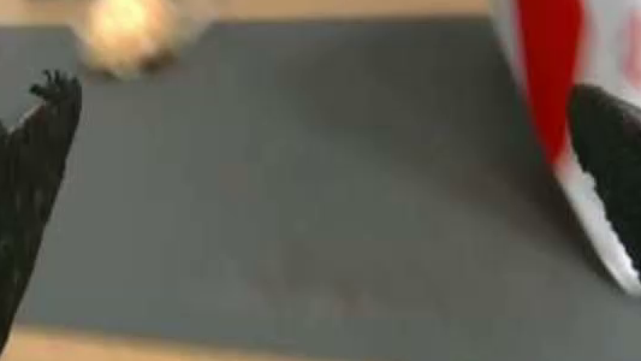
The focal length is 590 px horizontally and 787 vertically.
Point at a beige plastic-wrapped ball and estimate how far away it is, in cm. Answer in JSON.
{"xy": [134, 16], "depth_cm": 51.0}
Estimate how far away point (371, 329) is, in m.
0.26
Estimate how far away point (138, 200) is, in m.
0.36
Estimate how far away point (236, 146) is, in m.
0.41
